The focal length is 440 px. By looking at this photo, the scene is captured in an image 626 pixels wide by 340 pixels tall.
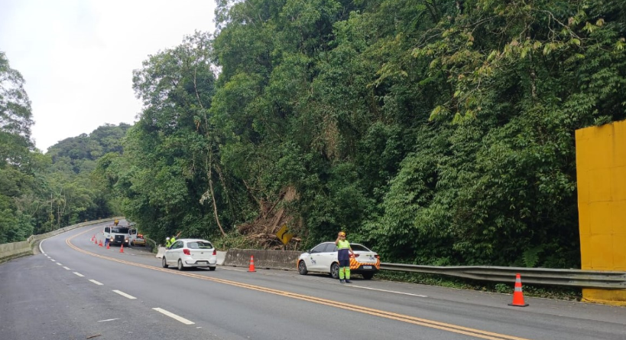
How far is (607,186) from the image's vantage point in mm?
10695

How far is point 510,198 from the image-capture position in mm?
12844

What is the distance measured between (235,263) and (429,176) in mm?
12397

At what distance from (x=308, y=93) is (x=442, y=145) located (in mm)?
8703

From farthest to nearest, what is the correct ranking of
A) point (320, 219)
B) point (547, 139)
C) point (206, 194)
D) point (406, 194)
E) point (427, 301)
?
point (206, 194)
point (320, 219)
point (406, 194)
point (547, 139)
point (427, 301)

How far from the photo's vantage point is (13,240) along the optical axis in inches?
2156

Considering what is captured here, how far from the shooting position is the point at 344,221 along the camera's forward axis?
68.8 feet

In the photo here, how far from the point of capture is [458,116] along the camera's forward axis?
1255cm

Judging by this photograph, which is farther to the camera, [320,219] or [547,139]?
[320,219]

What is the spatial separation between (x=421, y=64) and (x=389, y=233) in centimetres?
788

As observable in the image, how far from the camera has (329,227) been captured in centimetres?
2195

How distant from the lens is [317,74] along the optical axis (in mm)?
27578

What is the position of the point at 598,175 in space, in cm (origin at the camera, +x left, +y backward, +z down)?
(-707, -1091, 14)

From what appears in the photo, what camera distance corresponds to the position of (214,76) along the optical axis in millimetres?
39281

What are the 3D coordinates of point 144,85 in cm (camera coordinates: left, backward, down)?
(1463, -3828, -735)

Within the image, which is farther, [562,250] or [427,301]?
[562,250]

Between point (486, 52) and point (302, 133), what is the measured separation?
10.2 metres

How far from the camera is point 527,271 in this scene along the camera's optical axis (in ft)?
39.0

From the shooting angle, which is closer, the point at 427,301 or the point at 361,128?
the point at 427,301

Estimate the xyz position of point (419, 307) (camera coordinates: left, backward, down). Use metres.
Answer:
(-2.23, -9.24, 2.88)

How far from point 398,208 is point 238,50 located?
19.4 m

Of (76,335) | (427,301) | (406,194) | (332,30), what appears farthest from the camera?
(332,30)

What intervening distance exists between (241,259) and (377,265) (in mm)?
10657
